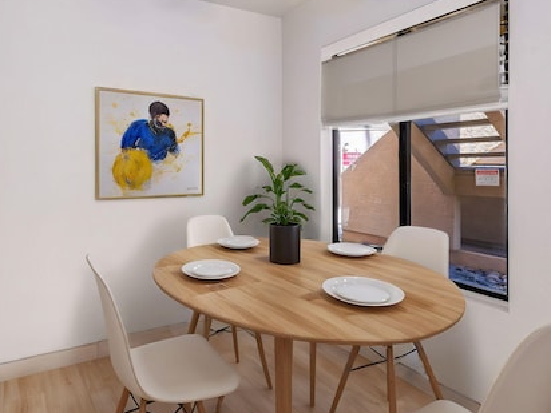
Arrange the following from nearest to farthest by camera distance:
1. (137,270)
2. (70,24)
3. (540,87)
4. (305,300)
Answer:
(305,300), (540,87), (70,24), (137,270)

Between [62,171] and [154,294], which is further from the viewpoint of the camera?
[154,294]

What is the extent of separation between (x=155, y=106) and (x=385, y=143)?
170 cm

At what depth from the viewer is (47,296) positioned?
2.24m

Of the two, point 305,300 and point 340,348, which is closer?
point 305,300

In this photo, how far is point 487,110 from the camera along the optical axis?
203 cm

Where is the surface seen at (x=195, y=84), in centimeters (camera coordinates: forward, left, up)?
(278, 64, 98)

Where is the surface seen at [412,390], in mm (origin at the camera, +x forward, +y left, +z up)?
(2350, -766, -1060)

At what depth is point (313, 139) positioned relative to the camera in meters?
3.03

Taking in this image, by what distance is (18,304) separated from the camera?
2.13m

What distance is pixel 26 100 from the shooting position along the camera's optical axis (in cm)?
205

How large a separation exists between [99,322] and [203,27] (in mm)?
2381

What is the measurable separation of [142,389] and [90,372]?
4.36 ft

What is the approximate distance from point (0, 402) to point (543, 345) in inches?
96.5

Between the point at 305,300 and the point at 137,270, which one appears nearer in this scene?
the point at 305,300

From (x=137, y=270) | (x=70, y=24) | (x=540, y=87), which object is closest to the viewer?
(x=540, y=87)

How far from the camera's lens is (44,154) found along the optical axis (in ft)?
7.04

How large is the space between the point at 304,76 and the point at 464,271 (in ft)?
6.02

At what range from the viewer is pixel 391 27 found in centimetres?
237

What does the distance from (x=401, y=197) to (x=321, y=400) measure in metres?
1.36

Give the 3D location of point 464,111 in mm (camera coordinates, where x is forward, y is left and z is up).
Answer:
(2094, -990, 518)

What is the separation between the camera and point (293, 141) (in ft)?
10.6

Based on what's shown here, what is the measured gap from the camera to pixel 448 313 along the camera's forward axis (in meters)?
1.28
